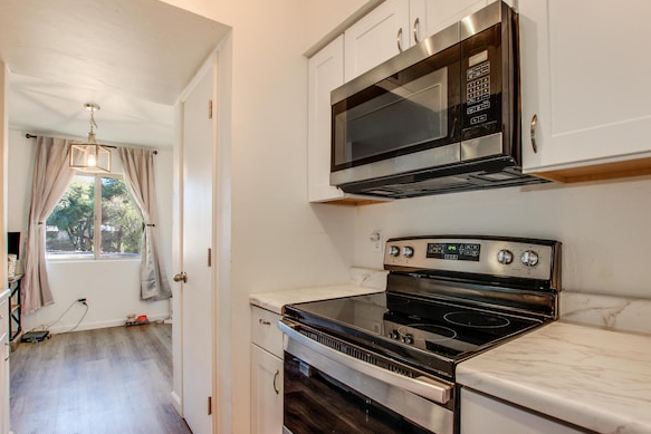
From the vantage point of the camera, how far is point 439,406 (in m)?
0.78

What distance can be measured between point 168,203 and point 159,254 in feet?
2.31

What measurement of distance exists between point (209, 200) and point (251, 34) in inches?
32.9

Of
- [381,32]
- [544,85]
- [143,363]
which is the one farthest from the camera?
[143,363]

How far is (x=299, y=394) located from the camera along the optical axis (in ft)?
4.22

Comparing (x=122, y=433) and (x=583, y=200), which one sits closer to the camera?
(x=583, y=200)

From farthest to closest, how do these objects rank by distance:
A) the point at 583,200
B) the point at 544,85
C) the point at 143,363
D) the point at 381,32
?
the point at 143,363 → the point at 381,32 → the point at 583,200 → the point at 544,85

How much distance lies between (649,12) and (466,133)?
0.46m

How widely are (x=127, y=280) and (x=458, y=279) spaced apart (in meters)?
4.49

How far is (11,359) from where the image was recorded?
332 cm

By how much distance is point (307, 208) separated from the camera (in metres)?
1.85

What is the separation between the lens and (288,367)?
136 cm

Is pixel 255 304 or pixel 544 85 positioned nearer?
pixel 544 85

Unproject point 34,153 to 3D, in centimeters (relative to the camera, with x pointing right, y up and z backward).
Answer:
(-333, 72, -414)

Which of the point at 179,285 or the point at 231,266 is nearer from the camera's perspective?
the point at 231,266

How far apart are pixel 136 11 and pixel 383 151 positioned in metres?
1.18

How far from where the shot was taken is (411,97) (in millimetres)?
1236

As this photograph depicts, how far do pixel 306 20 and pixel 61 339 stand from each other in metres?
4.26

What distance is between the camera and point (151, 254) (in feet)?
15.3

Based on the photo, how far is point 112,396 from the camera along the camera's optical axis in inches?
101

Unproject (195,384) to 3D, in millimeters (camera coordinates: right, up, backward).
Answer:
(-739, -961, -2009)

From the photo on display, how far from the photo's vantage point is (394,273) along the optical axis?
1676 mm

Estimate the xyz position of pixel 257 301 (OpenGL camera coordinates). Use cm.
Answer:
(-31, -38, -159)
